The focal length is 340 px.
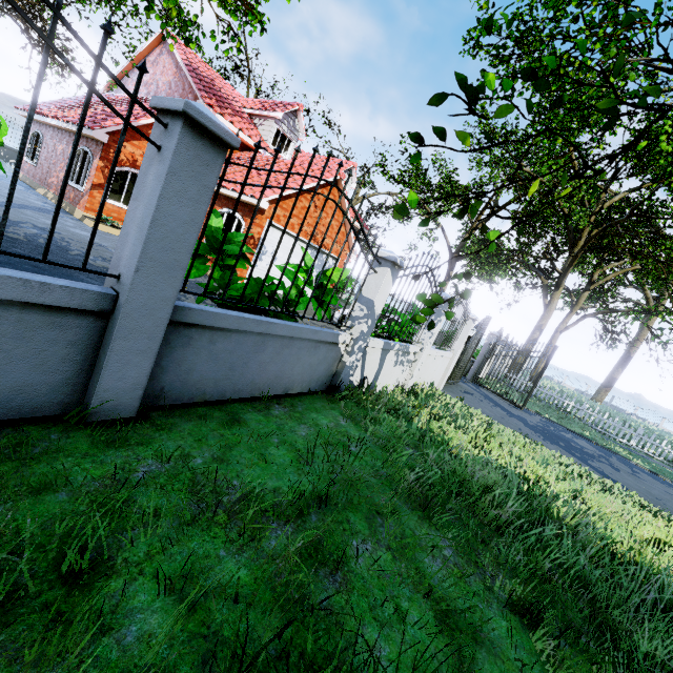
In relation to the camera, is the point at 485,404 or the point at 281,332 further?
the point at 485,404

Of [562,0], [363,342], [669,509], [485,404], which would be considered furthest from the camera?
[485,404]

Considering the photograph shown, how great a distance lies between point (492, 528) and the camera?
3.34 m

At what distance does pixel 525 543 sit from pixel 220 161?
4369 millimetres

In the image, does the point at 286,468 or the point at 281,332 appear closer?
the point at 286,468

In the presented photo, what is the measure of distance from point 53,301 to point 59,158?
60.0ft

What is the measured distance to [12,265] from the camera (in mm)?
5543

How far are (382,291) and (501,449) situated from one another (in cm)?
337

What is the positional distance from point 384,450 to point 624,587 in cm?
231

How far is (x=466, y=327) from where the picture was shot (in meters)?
10.6

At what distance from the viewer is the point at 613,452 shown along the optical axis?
13633 mm

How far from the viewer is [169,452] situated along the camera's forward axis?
2.47 metres

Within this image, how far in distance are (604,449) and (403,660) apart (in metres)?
15.8

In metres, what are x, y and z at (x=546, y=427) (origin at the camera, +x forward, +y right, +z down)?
(12.50, 7.79, 3.38)

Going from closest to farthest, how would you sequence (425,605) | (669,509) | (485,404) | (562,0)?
(425,605) → (562,0) → (669,509) → (485,404)

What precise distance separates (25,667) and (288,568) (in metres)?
1.06

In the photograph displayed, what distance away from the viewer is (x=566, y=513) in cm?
378

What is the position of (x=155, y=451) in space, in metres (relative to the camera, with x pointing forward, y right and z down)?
(2.41, -1.30, 0.82)

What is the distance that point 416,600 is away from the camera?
2.13 metres

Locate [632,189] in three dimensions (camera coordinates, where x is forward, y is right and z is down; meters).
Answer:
(19.69, 17.32, -8.58)

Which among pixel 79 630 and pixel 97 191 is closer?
pixel 79 630

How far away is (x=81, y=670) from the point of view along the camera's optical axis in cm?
111

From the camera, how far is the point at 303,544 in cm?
218
